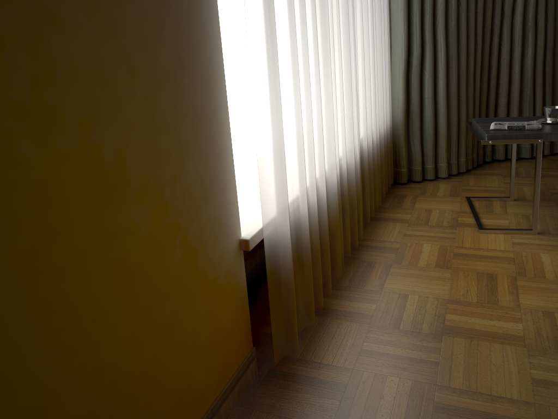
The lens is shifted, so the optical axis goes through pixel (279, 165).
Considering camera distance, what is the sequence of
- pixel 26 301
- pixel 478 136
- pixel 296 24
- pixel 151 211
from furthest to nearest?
1. pixel 478 136
2. pixel 296 24
3. pixel 151 211
4. pixel 26 301

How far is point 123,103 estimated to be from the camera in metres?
0.96

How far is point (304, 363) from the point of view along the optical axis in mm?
1599

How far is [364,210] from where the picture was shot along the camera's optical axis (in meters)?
2.65

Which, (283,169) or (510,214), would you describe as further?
(510,214)

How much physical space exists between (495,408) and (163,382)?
36.3 inches

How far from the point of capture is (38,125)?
776 mm

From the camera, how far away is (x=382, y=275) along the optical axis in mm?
2151

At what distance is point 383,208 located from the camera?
9.79ft

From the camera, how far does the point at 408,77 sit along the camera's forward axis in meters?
3.29

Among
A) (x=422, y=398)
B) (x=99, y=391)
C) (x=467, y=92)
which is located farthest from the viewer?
(x=467, y=92)

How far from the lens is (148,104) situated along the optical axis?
3.38 ft

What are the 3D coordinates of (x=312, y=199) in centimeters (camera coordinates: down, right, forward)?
(12, 12, 174)

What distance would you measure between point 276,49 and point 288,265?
66cm

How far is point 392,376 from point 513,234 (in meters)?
1.31

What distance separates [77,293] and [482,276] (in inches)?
68.7

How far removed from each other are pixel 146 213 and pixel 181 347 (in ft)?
1.21

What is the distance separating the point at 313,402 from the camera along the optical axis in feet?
4.67

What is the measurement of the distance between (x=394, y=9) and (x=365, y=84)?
0.94 meters

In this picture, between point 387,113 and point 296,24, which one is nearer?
point 296,24

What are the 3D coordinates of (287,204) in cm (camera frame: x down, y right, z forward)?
(12, 3, 148)

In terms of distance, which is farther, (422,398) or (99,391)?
(422,398)

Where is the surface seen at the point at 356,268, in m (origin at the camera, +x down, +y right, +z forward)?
(0.47, 0.36, 2.24)
